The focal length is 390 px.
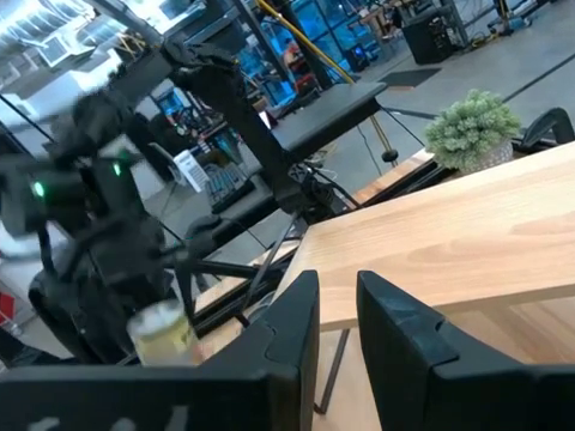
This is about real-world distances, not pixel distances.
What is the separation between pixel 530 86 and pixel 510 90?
0.490 feet

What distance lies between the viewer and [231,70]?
621 millimetres

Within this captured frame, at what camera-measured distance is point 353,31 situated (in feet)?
15.85

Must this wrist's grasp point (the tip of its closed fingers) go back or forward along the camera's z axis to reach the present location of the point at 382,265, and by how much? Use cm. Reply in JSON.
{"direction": "forward", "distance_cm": 28.0}

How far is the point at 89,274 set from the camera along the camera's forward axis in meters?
0.42

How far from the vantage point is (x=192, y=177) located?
11.668ft

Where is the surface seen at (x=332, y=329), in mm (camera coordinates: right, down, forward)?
(43, 109, 366)

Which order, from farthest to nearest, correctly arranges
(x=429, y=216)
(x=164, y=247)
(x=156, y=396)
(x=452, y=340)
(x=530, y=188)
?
(x=164, y=247), (x=429, y=216), (x=530, y=188), (x=452, y=340), (x=156, y=396)

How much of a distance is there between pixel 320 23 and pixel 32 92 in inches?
132.65

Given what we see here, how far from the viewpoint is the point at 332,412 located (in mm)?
460

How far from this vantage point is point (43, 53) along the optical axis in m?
4.17

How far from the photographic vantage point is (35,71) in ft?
13.85

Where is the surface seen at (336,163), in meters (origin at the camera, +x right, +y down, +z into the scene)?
(0.433, -0.459, 3.419)

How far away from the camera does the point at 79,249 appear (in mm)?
411

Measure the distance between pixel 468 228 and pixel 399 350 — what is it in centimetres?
32.6

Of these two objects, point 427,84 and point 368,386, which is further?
point 427,84

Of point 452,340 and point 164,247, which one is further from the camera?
point 164,247

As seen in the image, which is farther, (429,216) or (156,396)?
(429,216)

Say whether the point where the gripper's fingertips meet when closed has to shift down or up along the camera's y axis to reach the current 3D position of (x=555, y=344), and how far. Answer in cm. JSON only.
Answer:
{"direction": "down", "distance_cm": 10.9}

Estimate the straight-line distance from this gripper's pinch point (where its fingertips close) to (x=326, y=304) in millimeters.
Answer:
291

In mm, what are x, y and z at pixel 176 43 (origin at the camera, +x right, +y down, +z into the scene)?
(-158, -247, 565)

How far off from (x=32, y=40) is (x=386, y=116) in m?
3.62

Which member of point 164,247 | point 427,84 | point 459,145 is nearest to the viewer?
point 164,247

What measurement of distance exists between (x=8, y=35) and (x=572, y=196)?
4857mm

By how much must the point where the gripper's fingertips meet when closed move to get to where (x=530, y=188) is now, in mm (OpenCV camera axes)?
(213, -45, 245)

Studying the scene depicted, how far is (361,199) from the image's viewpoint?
34.34 inches

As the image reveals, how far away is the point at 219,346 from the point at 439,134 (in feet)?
1.79
